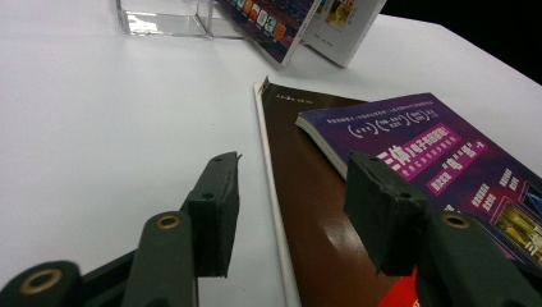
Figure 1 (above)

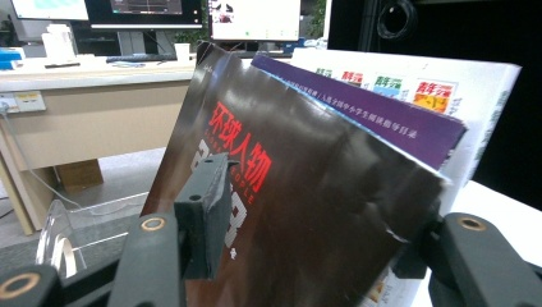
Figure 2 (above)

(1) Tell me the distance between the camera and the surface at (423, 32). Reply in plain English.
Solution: The depth is 118.5cm.
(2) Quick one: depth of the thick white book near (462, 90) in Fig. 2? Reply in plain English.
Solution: Roughly 17.2cm from the viewpoint.
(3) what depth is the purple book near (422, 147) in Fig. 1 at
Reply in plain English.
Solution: Somewhere near 22.4cm.
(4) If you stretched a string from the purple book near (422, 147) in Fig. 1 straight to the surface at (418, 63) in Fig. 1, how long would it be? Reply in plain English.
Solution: It's about 23.7cm.
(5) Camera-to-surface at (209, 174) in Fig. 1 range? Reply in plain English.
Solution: Its depth is about 8.6cm.
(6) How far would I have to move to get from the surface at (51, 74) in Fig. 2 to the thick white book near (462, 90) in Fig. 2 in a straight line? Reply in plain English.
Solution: Around 143.5cm.
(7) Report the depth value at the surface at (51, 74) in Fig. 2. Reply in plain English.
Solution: Close to 113.5cm.
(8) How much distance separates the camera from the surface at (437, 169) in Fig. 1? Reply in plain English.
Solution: The depth is 20.8cm.
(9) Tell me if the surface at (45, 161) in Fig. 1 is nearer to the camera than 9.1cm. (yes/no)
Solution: no
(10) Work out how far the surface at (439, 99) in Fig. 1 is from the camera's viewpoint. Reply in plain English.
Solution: Around 32.8cm.
